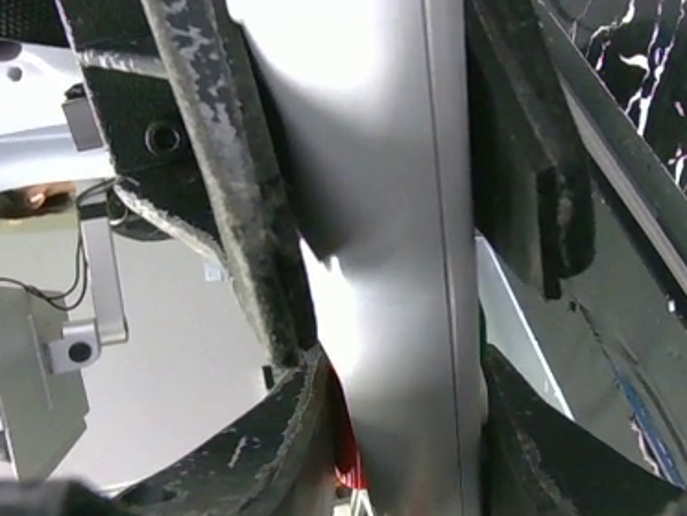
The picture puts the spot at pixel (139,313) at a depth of 249.2 cm.
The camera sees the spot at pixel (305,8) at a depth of 6.5 cm.
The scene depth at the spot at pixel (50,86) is 28.3 cm.
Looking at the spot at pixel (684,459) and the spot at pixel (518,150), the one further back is the spot at pixel (684,459).
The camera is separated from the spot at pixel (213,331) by 250.8 cm.
